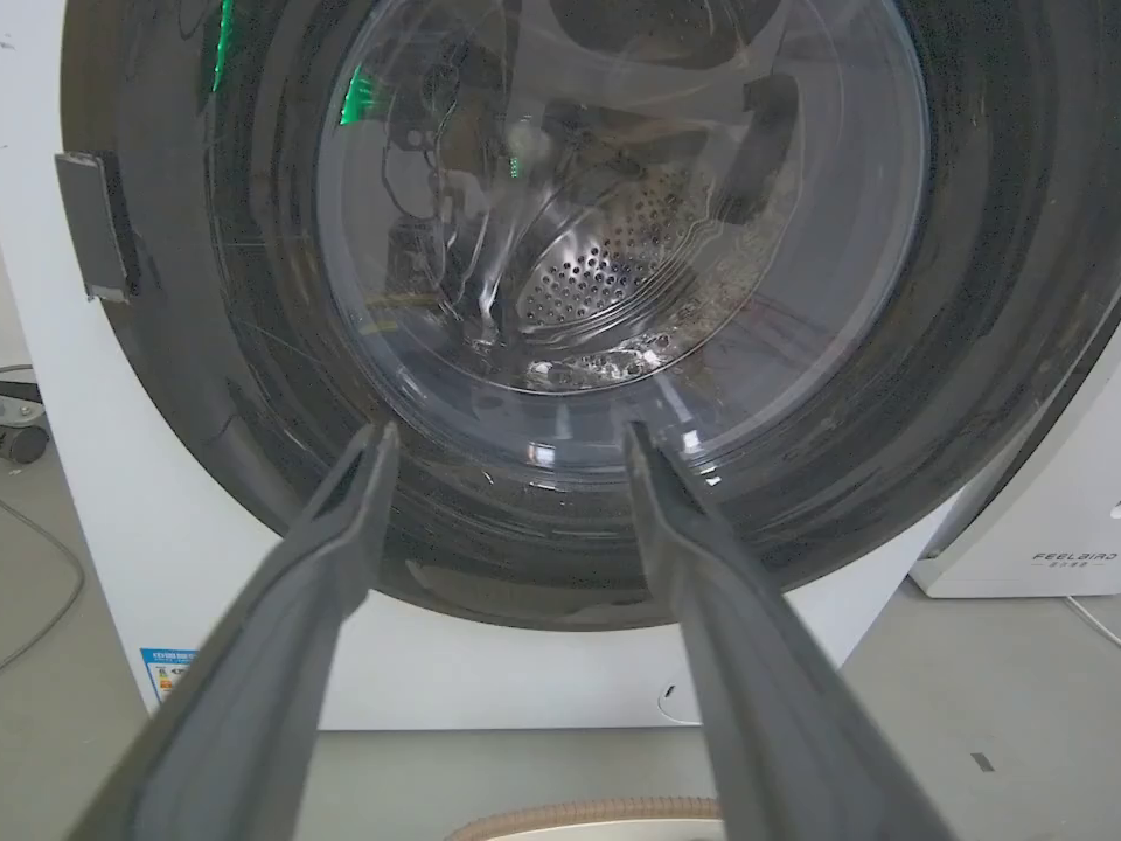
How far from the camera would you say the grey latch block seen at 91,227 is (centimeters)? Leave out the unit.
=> 23.3
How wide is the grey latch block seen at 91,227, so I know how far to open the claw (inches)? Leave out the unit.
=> 1.0
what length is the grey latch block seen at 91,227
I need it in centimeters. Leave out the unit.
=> 6.0
